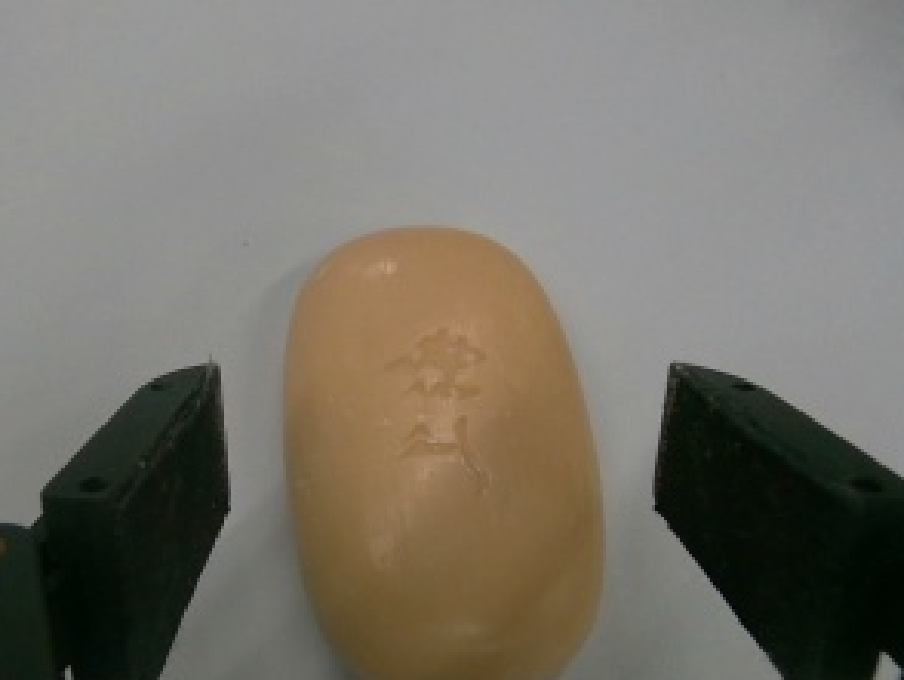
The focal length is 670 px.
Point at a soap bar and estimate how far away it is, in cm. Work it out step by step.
Pixel: (438, 463)
Opposite edges: (287, 484), (591, 440)
Span in the image = sqrt((591 - 287)**2 + (484 - 440)**2) = 307 px
True span ~ 5.8 cm
Distance from the camera = focal length * true span / span in the image = 670 * 5.8 / 307 = 12.7 cm
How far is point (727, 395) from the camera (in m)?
0.09
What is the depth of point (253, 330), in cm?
15.3
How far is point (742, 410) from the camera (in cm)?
8.2
